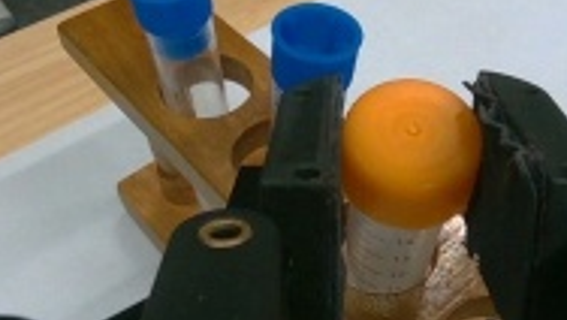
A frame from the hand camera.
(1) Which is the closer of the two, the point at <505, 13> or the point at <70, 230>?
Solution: The point at <70, 230>, I think.
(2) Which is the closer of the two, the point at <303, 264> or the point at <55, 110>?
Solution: The point at <303, 264>, I think.
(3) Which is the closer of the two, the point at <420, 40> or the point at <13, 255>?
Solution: The point at <13, 255>, I think.
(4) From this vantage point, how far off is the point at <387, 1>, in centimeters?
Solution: Depth: 31.5 cm.
